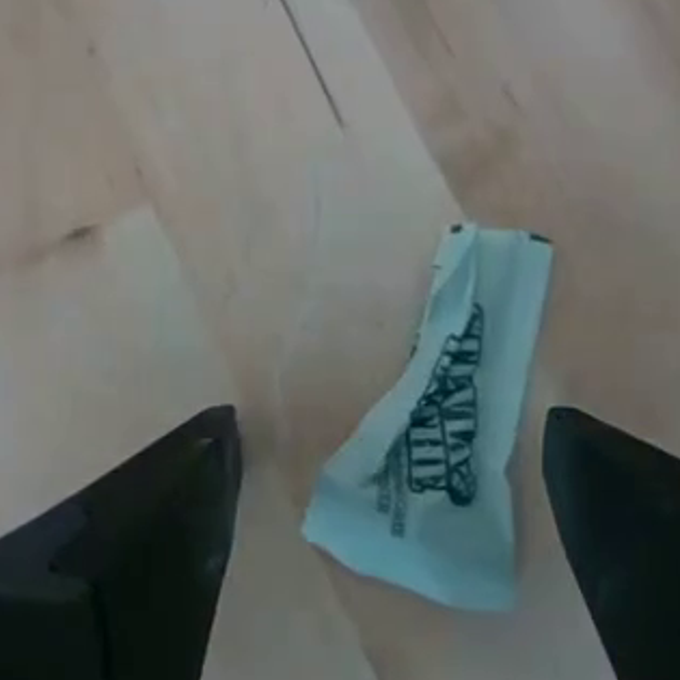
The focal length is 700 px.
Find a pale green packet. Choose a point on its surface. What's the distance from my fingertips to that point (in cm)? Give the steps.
Where the fingertips would meet: at (394, 437), depth ~ 11.0 cm
Pale green packet: at (406, 514), depth ~ 10.5 cm
Forward = object depth - fingertip depth = 10.5 - 11.0 = -0.5 cm
Right of the fingertips ~ 0.1 cm
Down from the fingertips ~ 1.1 cm
Distance = sqrt(forward**2 + right**2 + down**2) = sqrt((-0.5)**2 + 0.1**2 + 1.1**2) = 1.2 cm
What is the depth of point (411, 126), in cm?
11.9
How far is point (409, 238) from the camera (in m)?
0.12
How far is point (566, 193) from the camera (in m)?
0.12
